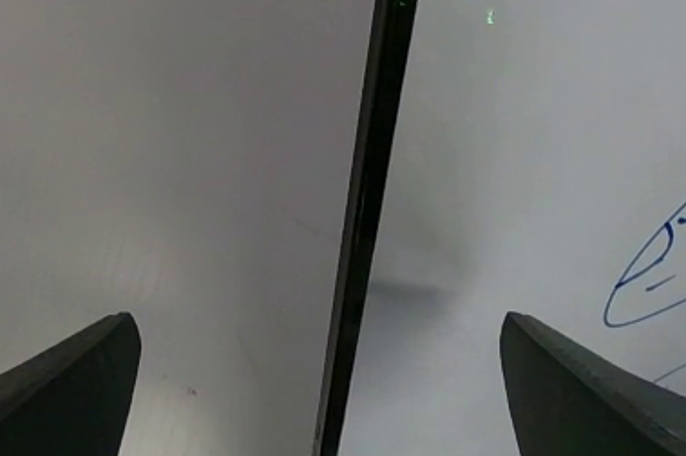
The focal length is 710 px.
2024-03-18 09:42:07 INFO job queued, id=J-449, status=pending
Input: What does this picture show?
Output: Two dark gripper fingers in front of pale, whiteboard-like surfaces split by a dark strip, with some pen marks on the right.
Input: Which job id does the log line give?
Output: J-449
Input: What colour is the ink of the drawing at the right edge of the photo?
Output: Blue
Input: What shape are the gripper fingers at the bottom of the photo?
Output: Tapered, like wedges
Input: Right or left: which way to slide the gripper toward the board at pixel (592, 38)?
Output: right
